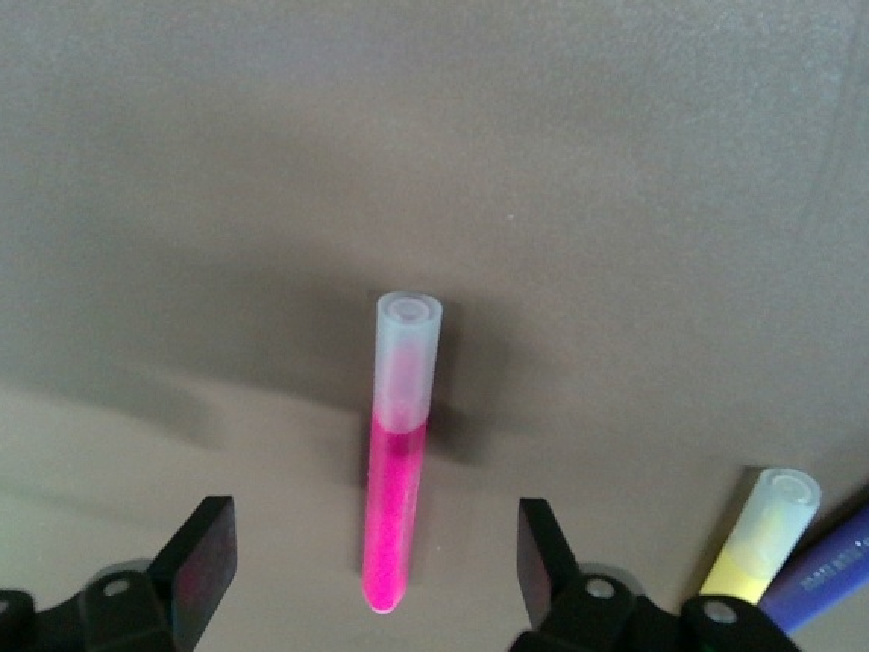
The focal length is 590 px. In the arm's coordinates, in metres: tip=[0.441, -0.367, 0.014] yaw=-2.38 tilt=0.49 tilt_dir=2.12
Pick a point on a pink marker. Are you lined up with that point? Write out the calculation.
Pink marker: at (396, 482)
Where the gripper would land: (382, 503)
Gap right in the image ≈ 0.005 m
Gap up in the image ≈ 0.009 m
Image right, in the arm's axes = (cos(yaw), sin(yaw)) = (cos(-2.38), sin(-2.38)) = (-0.724, -0.690)
Image up, in the arm's axes = (-sin(yaw), cos(yaw)) = (0.690, -0.724)
Move = gap right × image right + gap up × image up = 0.005 × (-0.724, -0.690) + 0.009 × (0.690, -0.724) = (0.003, -0.010) m
Target = tip + move = (0.441, -0.367) + (0.003, -0.010) = (0.444, -0.377) m
Length of the move = √(0.003² + (-0.010)²) = 0.010 m
Lined up (within 0.02 m)? 0.010 < 0.02, so yes
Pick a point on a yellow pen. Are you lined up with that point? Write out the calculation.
Yellow pen: at (762, 536)
Where the gripper would land: (382, 503)
Gap right in the image ≈ 0.111 m
Gap up in the image ≈ -0.004 m
Image right, in the arm's axes = (cos(yaw), sin(yaw)) = (cos(-2.38), sin(-2.38)) = (-0.724, -0.690)
Image up, in the arm's axes = (-sin(yaw), cos(yaw)) = (0.690, -0.724)
Move = gap right × image right + gap up × image up = 0.111 × (-0.724, -0.690) + (-0.004) × (0.690, -0.724) = (-0.083, -0.074) m
Target = tip + move = (0.441, -0.367) + (-0.083, -0.074) = (0.358, -0.441) m
Length of the move = √((-0.083)² + (-0.074)²) = 0.111 m
Lined up (within 0.02 m)? 0.111 ≥ 0.02, so no
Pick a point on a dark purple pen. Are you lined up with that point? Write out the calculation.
Dark purple pen: at (848, 551)
Where the gripper would land: (382, 503)
Gap right in the image ≈ 0.137 m
Gap up in the image ≈ -0.009 m
Image right, in the arm's axes = (cos(yaw), sin(yaw)) = (cos(-2.38), sin(-2.38)) = (-0.724, -0.690)
Image up, in the arm's axes = (-sin(yaw), cos(yaw)) = (0.690, -0.724)
Move = gap right × image right + gap up × image up = 0.137 × (-0.724, -0.690) + (-0.009) × (0.690, -0.724) = (-0.105, -0.088) m
Target = tip + move = (0.441, -0.367) + (-0.105, -0.088) = (0.336, -0.455) m
Length of the move = √((-0.105)² + (-0.088)²) = 0.137 m
Lined up (within 0.02 m)? 0.137 ≥ 0.02, so no
